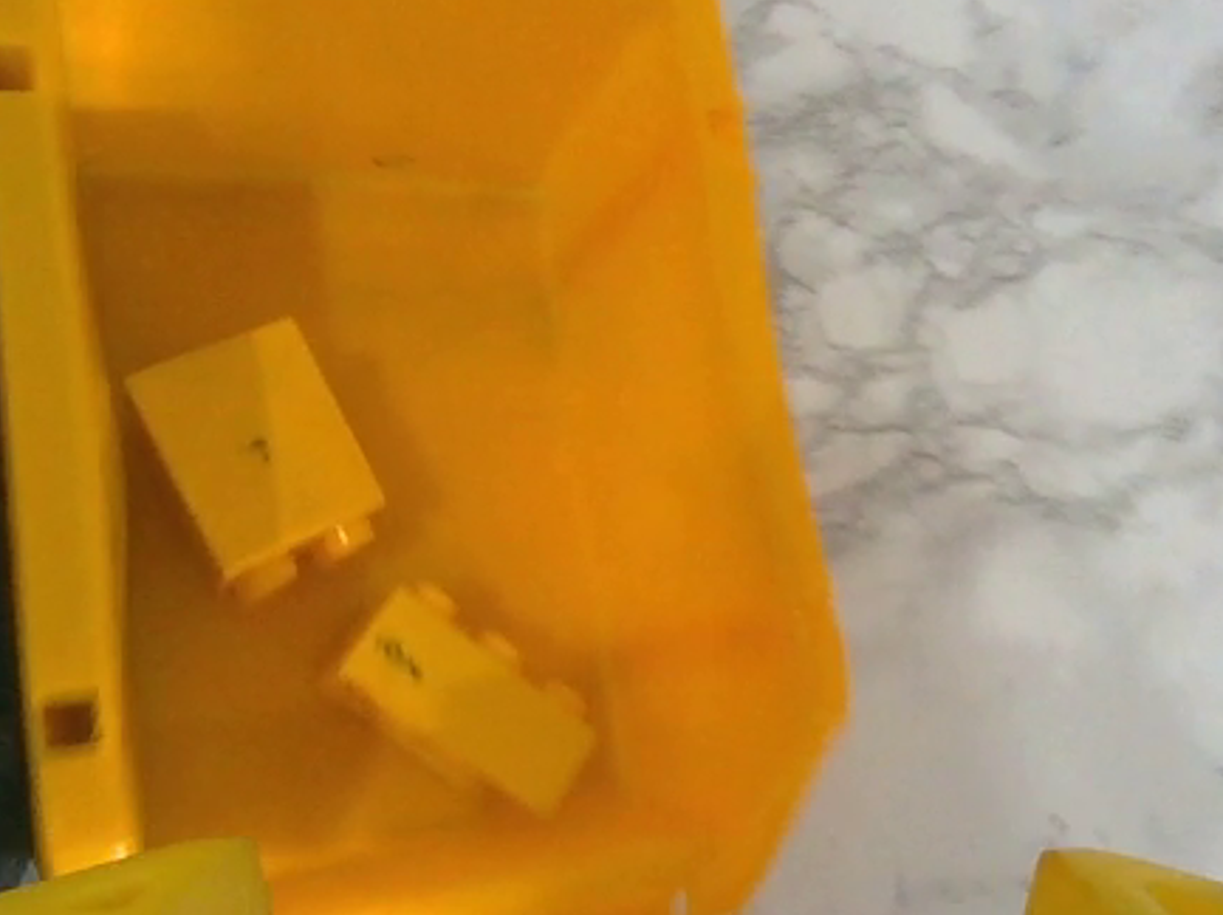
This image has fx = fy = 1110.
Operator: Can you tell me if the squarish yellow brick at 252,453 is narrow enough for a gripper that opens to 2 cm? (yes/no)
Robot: no
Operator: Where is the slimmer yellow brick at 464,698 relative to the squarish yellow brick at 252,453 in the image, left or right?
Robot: right
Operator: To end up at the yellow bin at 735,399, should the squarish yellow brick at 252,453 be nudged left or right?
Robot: right
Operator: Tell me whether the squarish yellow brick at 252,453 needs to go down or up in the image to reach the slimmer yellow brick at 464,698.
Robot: down
